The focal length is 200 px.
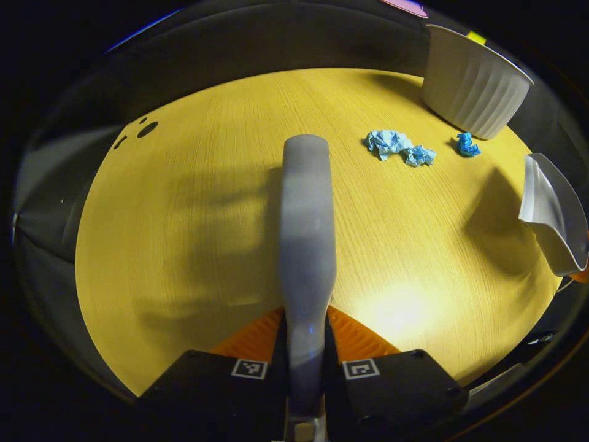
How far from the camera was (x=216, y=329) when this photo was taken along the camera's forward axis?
0.14 m

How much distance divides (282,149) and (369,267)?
0.558 ft

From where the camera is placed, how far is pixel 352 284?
146 mm

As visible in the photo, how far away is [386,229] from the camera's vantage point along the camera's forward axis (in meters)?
0.16

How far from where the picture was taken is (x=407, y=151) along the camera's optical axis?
0.619 feet

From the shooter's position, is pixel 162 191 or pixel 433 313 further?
pixel 162 191

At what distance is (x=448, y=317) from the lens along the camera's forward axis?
4.73 inches

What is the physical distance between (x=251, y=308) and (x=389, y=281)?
11.9 cm

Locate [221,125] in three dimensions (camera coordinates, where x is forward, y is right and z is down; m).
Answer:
(0.250, -0.112, -0.164)

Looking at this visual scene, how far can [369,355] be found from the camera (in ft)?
0.23

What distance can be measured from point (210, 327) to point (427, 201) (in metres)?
0.26

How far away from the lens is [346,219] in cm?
17.0

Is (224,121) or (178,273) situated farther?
(224,121)

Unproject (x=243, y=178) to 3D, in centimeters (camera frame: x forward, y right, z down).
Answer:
(19.9, -5.4, -5.1)

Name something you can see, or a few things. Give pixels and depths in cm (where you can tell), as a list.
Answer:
- dustpan (553, 215)
- white ribbed garbage bin (472, 83)
- yellow tabletop (189, 233): 17.8 cm
- small broom (307, 233)

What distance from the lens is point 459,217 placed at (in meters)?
0.16

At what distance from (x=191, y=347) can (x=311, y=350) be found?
127mm

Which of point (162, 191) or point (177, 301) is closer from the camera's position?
point (177, 301)
